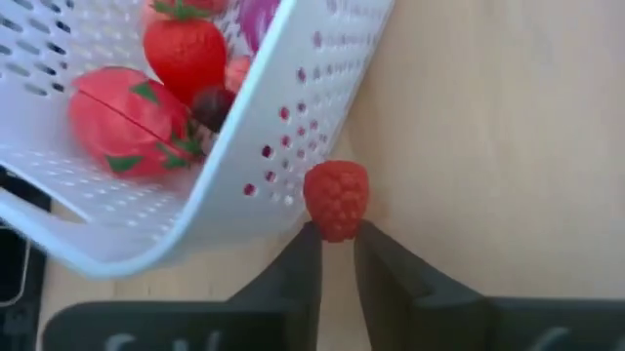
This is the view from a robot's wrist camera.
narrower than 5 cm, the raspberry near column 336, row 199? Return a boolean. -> True
